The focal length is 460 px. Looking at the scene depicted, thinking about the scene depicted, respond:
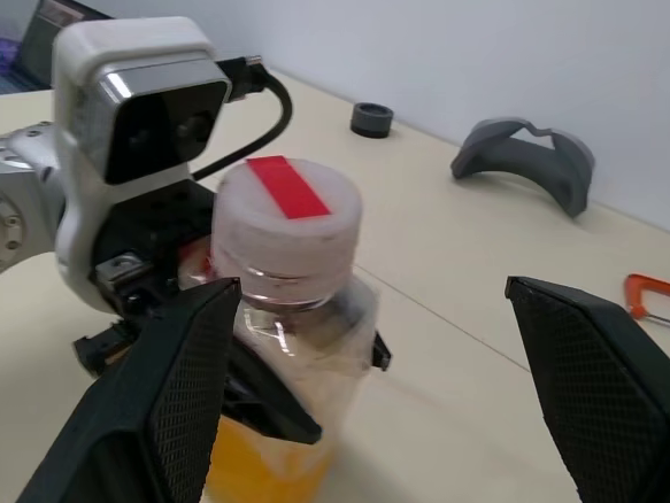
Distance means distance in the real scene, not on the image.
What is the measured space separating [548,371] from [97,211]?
15.2cm

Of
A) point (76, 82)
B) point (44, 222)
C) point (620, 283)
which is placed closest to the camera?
point (76, 82)

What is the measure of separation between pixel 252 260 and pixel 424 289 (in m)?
0.298

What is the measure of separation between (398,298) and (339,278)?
26.3cm

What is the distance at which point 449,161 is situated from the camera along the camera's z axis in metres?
0.651

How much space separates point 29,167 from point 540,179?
56.5cm

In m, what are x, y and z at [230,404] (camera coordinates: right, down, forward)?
(-0.030, 0.045, 0.131)

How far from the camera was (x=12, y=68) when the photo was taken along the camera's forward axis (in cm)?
113.8

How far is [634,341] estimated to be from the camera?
2.71 inches

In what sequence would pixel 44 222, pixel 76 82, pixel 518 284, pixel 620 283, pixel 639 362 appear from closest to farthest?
1. pixel 639 362
2. pixel 518 284
3. pixel 76 82
4. pixel 44 222
5. pixel 620 283

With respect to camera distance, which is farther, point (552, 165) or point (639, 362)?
point (552, 165)

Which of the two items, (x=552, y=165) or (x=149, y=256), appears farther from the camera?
(x=552, y=165)

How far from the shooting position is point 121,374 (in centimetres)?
6.3

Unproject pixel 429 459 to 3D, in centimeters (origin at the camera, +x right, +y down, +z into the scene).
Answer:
(5.5, 12.0, 26.1)

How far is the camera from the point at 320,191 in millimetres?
125

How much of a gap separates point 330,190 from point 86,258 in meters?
0.104

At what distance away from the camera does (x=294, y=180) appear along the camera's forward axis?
12.8 centimetres

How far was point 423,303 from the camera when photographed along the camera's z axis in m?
0.380

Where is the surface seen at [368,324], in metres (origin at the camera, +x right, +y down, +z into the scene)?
(0.011, 0.023, 0.144)

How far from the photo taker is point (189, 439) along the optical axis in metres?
0.070

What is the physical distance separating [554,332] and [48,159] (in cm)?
20.7

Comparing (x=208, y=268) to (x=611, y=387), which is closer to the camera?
(x=611, y=387)

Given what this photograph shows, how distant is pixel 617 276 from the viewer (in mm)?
470
